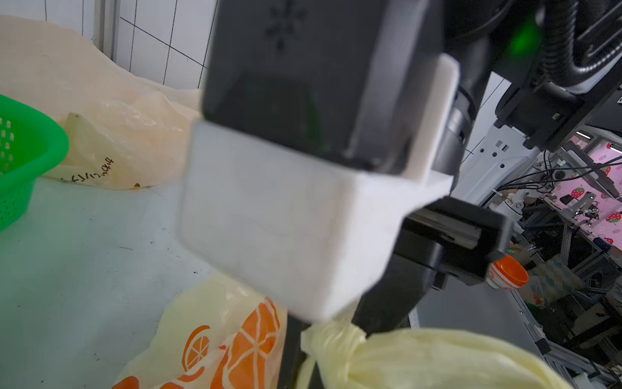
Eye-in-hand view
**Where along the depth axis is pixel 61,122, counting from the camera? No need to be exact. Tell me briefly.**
0.35 meters.

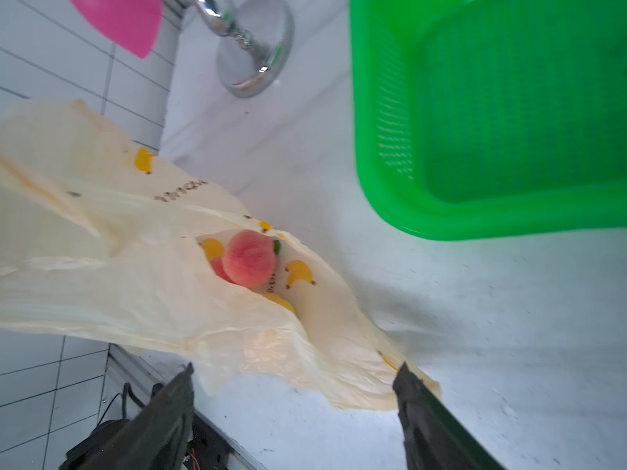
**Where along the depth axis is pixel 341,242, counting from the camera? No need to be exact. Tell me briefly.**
0.32 meters.

